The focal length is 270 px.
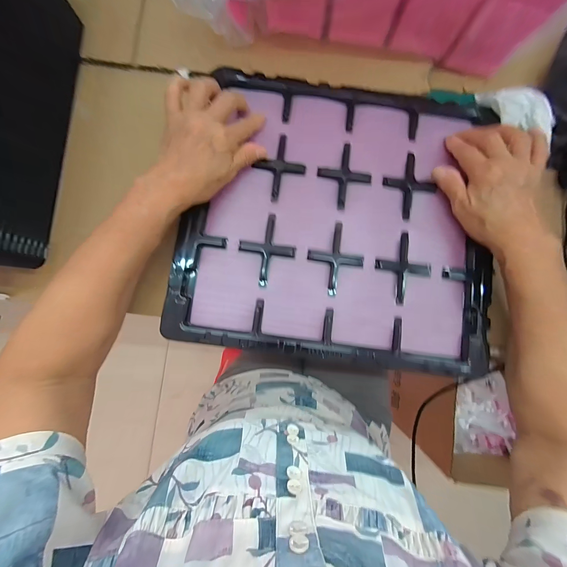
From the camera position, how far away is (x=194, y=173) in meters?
0.277

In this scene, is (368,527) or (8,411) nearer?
(368,527)

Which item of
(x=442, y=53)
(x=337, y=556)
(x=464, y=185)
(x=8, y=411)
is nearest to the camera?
(x=337, y=556)

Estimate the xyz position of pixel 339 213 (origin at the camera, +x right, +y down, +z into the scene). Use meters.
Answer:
(0.068, -0.085, 0.326)

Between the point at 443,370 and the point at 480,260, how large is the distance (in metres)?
0.137

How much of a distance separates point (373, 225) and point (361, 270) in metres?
0.058

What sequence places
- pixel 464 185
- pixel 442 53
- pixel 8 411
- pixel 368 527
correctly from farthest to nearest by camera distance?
pixel 442 53
pixel 464 185
pixel 8 411
pixel 368 527

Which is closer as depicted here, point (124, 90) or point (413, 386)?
point (124, 90)

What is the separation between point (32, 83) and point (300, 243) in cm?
33.6

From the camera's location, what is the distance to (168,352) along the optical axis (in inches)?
40.59

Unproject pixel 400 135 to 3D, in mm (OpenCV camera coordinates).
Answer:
(150, -190, 341)

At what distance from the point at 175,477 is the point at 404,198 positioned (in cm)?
37.3

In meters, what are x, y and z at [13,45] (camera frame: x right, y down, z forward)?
(-0.267, -0.235, 0.263)

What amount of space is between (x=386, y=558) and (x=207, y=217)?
341mm

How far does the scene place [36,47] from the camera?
28.7 centimetres

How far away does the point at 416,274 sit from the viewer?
0.320 metres

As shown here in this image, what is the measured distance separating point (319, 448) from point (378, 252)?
22.3cm

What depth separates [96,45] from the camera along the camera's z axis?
1.149 ft

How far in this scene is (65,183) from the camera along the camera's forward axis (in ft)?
1.089

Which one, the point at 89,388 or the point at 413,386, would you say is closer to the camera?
the point at 89,388

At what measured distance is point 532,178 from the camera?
292 mm

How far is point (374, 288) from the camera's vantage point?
31.6 centimetres

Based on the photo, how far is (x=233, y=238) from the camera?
0.317 m
